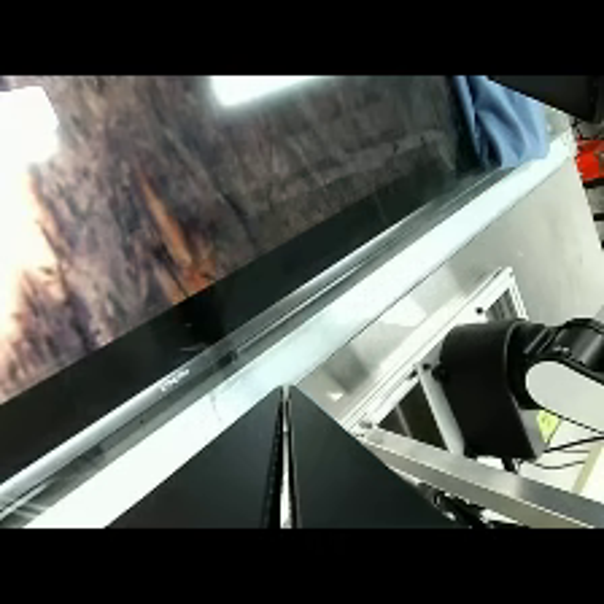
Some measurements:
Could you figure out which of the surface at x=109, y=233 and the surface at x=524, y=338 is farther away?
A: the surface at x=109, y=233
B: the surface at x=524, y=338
B
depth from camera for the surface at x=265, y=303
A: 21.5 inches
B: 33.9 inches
A
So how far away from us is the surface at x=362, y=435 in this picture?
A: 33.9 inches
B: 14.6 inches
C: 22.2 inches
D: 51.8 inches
C
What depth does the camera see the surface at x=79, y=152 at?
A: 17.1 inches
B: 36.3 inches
A
